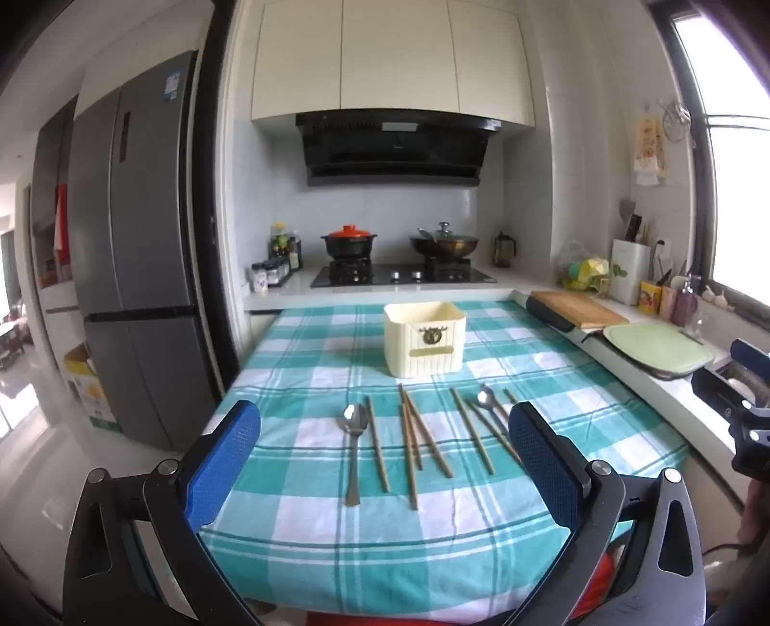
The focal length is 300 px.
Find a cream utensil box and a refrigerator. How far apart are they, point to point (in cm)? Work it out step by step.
Cream utensil box: pixel (426, 333), depth ≈ 59.0 cm
Refrigerator: pixel (132, 248), depth ≈ 85.1 cm
Gap across the image ≈ 113.1 cm
Depth gap = 85.1 − 59.0 = 26.1 cm
Distance = √(gap across the image² + depth gap²) = √(113.1² + 26.1²) = 116.1 cm
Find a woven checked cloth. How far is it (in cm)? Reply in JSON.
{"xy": [463, 559], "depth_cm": 23.8}
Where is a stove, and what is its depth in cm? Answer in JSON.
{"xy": [354, 272], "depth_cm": 125.1}
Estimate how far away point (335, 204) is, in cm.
147.2
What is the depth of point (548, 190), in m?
1.069
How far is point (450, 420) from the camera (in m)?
0.486
